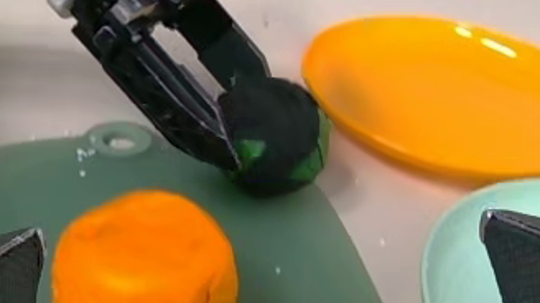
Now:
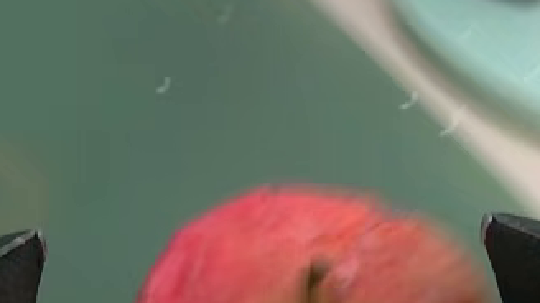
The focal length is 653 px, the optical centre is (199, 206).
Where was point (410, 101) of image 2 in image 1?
out of view
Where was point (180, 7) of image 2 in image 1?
[246, 250]
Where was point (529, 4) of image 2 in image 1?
out of view
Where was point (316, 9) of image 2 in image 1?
[366, 279]
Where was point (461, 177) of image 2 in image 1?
out of view
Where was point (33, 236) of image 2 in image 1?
on the gripper
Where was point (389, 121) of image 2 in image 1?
out of view
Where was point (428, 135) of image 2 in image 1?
out of view
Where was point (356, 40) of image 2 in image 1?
out of view
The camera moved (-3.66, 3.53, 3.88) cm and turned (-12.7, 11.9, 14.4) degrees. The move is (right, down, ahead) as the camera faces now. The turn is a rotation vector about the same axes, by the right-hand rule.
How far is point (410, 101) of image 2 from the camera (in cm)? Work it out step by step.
Match in image 1: out of view, so can't triangulate
Estimated depth ≈ 23.3 cm
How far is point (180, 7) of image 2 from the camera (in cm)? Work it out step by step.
Match in image 1: (246, 250)
Lens distortion: small
Without the rotation = (246, 250) rotated by (12.7, -11.9, -14.4) degrees = (102, 109)
Shift in y = 109 − 7 = 102 px
Pixels from centre = 109 − 206 = -97 px
Depth = (focal length × move down − pixels from centre × move ahead) ÷ shift = (653 × 3.53 − (-97) × 3.88) ÷ 102 = (2305.09 − (-376.36)) ÷ 102 = 2681.45 ÷ 102 = 26.3 cm
